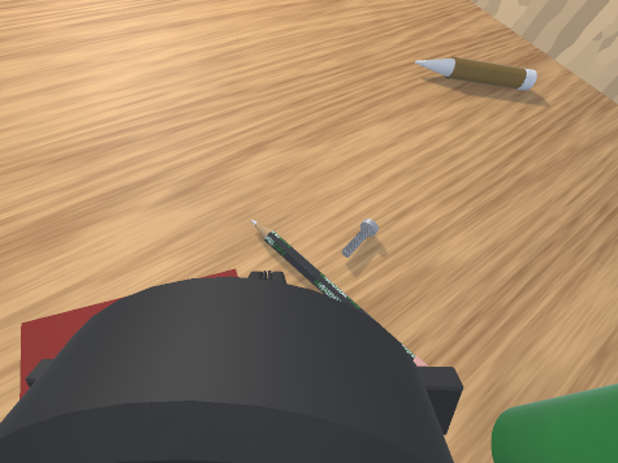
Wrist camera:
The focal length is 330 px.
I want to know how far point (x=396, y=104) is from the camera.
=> I'd say 0.294 meters.
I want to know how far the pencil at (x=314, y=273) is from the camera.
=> I'd say 0.189 meters.
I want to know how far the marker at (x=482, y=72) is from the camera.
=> I'd say 0.318 meters.
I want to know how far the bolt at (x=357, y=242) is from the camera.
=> I'd say 0.206 meters.
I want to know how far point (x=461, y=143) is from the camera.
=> I'd say 0.283 meters.
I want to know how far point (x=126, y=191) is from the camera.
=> I'd say 0.203 meters.
